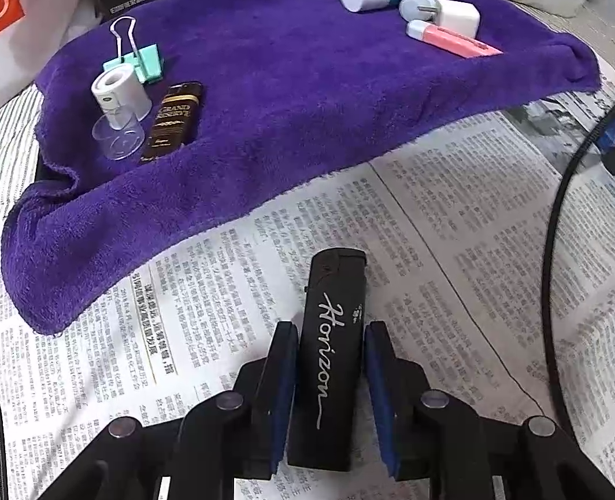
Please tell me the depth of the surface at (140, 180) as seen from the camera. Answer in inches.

5

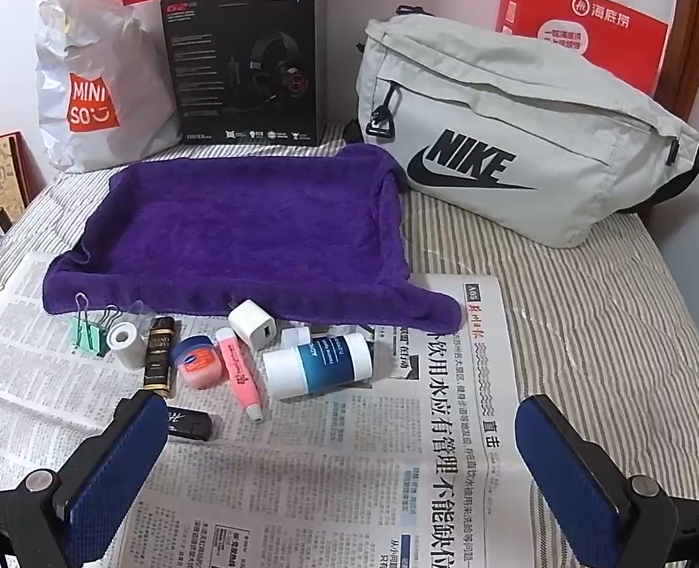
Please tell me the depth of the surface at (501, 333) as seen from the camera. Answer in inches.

13

